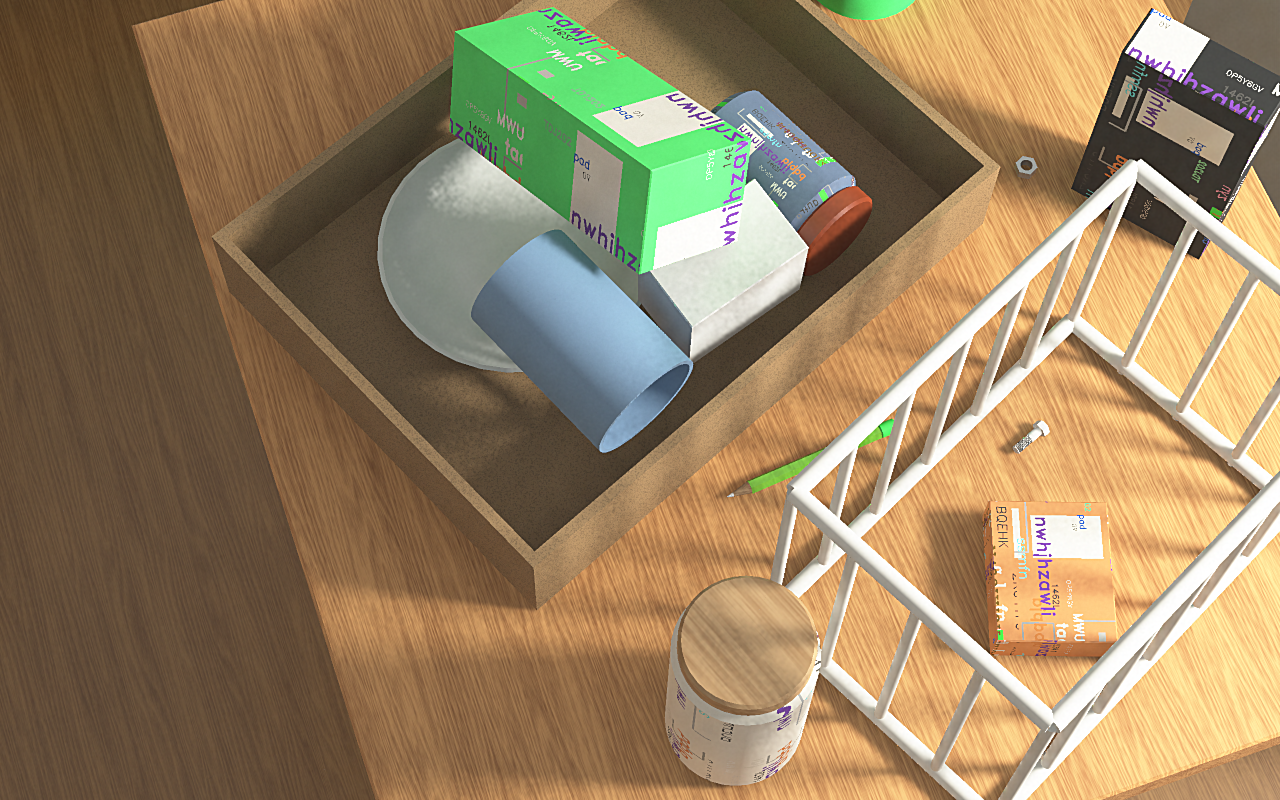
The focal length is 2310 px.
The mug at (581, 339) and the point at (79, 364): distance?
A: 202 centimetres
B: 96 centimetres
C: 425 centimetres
B
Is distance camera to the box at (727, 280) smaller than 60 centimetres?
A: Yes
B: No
B
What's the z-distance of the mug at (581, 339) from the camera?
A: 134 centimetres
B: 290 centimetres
A
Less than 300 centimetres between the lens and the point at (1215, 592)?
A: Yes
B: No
A
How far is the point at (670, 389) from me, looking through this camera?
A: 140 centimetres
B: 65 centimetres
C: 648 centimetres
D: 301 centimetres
A
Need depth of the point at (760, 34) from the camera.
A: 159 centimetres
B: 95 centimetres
A
